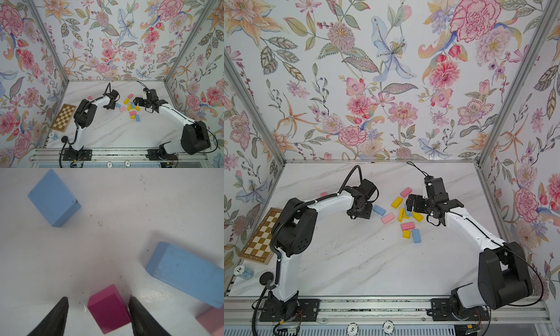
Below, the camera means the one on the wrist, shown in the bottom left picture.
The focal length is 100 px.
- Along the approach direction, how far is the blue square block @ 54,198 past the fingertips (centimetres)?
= 2.2
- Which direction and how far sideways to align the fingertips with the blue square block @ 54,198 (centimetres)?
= left 3.5
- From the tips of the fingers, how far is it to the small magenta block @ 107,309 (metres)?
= 0.014
